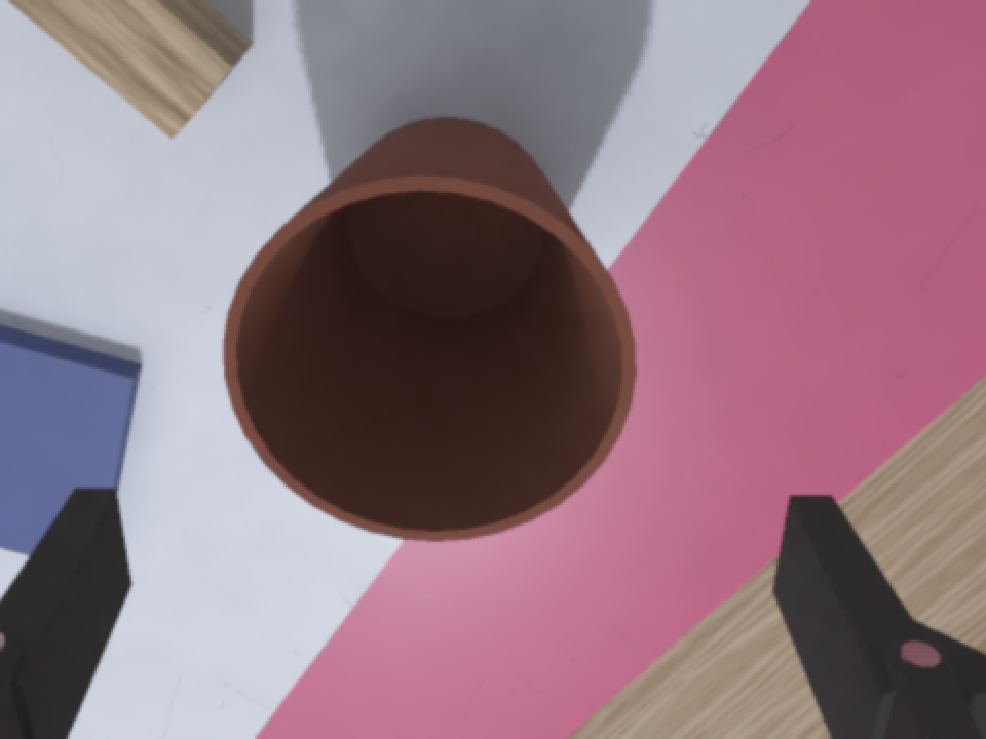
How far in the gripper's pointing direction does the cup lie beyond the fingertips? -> Around 140 mm.
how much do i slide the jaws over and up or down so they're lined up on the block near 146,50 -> Left 77 mm, then up 52 mm.
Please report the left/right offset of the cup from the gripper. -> Left 6 mm.
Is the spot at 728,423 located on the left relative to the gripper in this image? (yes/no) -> No.
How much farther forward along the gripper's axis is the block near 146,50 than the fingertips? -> Around 131 mm.
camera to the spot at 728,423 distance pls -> Around 349 mm.
